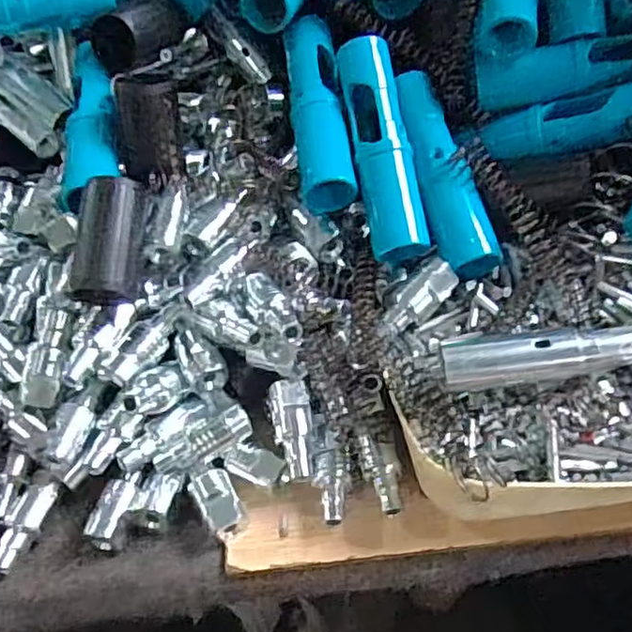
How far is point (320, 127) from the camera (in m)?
0.365
